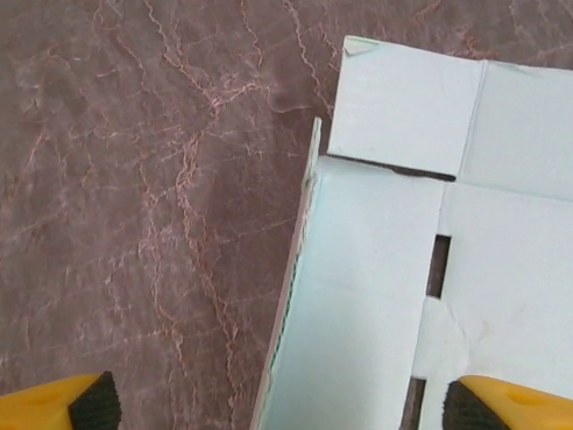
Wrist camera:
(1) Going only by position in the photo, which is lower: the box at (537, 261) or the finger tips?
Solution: In the photo, the finger tips appear lower than the box at (537, 261).
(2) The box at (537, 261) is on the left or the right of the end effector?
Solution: Relative to the end effector, the box at (537, 261) falls on the right.
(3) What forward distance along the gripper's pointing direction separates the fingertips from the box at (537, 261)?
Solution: The approach-axis offset between the TCP and the box at (537, 261) is 5.7 centimeters.
